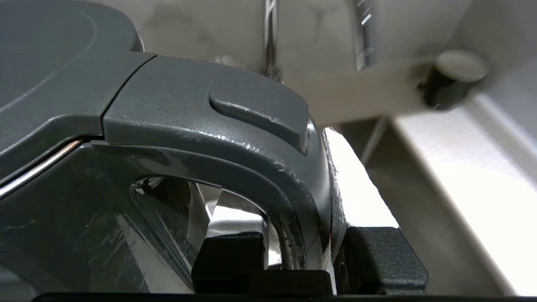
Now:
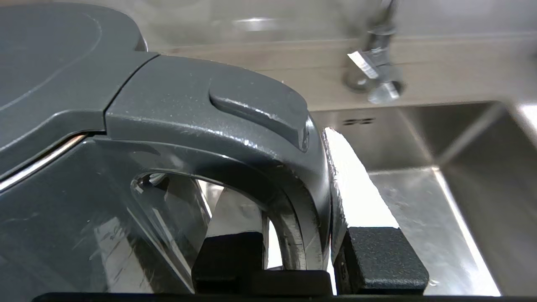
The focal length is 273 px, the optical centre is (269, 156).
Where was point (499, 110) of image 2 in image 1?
[383, 125]
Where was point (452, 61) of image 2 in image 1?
[344, 90]
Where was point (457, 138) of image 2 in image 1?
[362, 149]
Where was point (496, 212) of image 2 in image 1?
[398, 205]
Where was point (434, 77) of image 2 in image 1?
[331, 105]
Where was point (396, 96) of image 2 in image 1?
hidden
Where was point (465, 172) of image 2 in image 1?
[376, 175]
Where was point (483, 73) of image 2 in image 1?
[369, 97]
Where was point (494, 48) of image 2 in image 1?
[375, 78]
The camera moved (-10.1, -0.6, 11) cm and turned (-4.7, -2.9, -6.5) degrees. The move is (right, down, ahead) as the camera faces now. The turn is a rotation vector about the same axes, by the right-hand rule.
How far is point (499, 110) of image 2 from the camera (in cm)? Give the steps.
In image 1: (383, 125)
Lens distortion: small
Corrected for the turn = (383, 125) rotated by (4.7, 2.9, 6.5) degrees = (405, 116)
Disparity in x = 405 - 499 = -94 px
Pixels from centre = 405 - 269 = 136 px
Depth = (focal length · move right - pixels from centre · move ahead) / disparity = (273 · (-10.1) - 136 · 11) / (-94) = (-2757.3 - 1496) / (-94) = -4253.3 / (-94) = 45.2 cm
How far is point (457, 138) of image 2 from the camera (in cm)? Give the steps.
In image 1: (362, 149)
Lens distortion: small
Corrected for the turn = (362, 149) rotated by (4.7, 2.9, 6.5) degrees = (380, 138)
Disparity in x = 380 - 457 = -77 px
Pixels from centre = 380 - 269 = 111 px
Depth = (focal length · move right - pixels from centre · move ahead) / disparity = (273 · (-10.1) - 111 · 11) / (-77) = (-2757.3 - 1221) / (-77) = -3978.3 / (-77) = 51.7 cm
